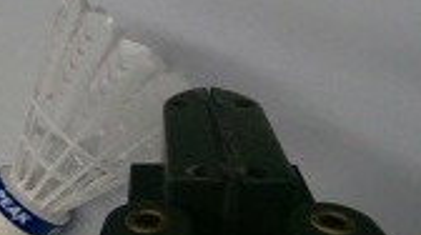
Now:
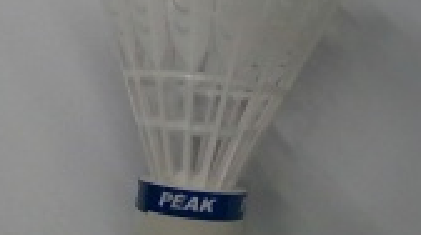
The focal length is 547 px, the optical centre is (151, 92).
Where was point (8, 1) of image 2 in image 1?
out of view
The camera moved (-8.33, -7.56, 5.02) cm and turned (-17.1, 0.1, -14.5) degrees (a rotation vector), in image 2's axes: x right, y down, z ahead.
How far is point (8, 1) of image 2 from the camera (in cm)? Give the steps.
Match in image 1: out of view, so can't triangulate
Depth ≈ 17.9 cm
